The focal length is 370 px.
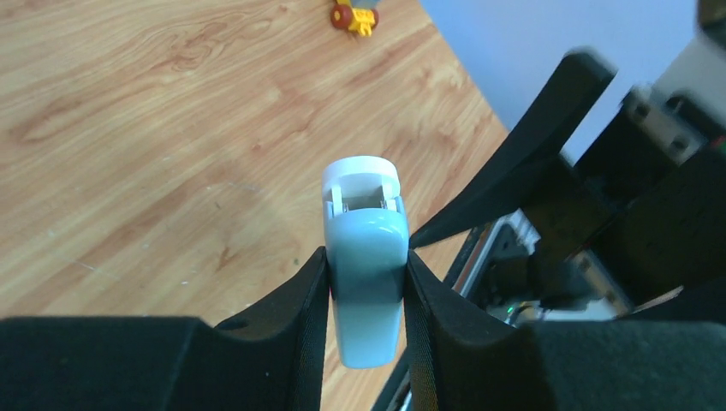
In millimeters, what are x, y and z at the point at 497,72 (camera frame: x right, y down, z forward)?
(226, -241, 647)

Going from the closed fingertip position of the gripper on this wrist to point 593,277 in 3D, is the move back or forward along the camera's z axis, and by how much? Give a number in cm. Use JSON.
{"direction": "forward", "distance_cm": 4.3}

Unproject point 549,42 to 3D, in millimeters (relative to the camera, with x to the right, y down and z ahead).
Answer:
(285, -264, 580)

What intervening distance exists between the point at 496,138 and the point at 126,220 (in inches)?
21.79

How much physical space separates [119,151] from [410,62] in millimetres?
399

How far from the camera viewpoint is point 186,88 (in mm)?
331

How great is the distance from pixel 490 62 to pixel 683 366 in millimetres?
695

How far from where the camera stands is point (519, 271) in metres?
0.47

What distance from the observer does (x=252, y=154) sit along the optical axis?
0.35 m

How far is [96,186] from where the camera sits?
0.27 metres

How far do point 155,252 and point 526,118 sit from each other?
0.901 feet

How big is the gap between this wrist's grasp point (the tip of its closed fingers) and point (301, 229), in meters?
0.23

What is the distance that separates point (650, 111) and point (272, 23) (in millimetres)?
379

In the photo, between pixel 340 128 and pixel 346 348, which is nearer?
pixel 346 348

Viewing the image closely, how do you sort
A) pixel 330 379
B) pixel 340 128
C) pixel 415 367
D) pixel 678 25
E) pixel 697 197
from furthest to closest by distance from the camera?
pixel 678 25 > pixel 340 128 > pixel 330 379 > pixel 697 197 > pixel 415 367

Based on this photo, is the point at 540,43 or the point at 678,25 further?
the point at 540,43

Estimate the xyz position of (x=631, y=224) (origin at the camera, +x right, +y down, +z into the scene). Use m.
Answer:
(0.117, 0.007, 0.163)

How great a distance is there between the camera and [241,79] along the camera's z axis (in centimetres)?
36.7

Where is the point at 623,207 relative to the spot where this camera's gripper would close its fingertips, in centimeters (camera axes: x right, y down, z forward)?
(11.9, -1.9, 2.1)

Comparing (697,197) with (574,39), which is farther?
(574,39)

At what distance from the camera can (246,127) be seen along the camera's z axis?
0.36 m

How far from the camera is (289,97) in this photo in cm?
39.7

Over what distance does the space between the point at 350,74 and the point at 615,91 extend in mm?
427

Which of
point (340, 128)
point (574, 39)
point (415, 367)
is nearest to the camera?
point (415, 367)

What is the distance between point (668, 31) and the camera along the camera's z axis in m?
0.50

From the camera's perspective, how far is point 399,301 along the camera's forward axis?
135 mm

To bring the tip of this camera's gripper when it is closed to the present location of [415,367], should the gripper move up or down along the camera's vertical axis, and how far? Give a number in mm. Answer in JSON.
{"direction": "down", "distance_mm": 31}
